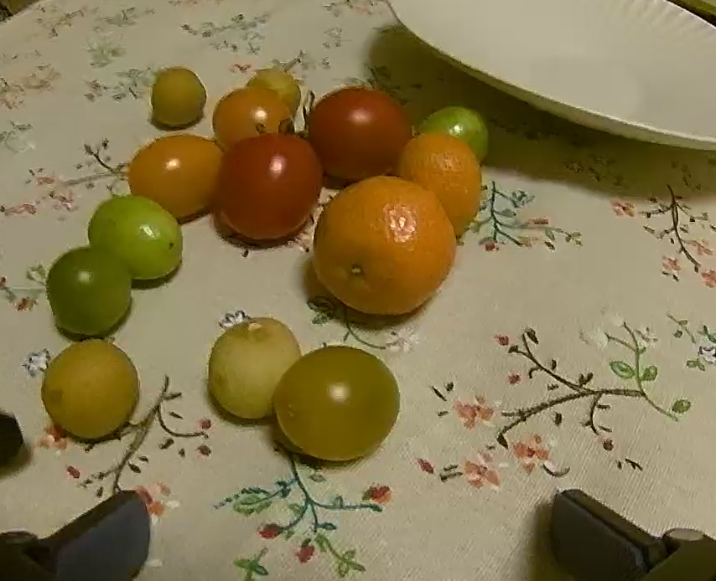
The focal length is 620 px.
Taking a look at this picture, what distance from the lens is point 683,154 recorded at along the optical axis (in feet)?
0.891

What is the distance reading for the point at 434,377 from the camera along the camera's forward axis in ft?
0.577

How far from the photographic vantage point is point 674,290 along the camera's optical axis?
202 mm

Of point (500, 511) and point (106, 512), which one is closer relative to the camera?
point (106, 512)

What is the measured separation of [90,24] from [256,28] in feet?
0.405

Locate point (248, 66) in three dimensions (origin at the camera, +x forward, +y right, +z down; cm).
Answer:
(31.0, -5.7, -11.9)

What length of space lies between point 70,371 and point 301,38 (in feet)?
0.821

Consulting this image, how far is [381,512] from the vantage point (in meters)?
0.145

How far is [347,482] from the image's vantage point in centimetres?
15.1

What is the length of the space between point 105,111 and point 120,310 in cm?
14.7

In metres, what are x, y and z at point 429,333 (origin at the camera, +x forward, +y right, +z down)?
(0.186, 0.021, 0.013)

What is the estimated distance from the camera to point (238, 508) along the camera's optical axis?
14.5 centimetres

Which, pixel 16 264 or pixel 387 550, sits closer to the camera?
pixel 387 550

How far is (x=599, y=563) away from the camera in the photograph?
0.109 m

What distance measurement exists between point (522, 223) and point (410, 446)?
0.103 m

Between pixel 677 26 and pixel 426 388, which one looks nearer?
pixel 426 388

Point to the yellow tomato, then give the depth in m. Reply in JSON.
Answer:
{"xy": [335, 403], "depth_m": 0.145}

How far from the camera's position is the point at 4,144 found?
0.264 metres
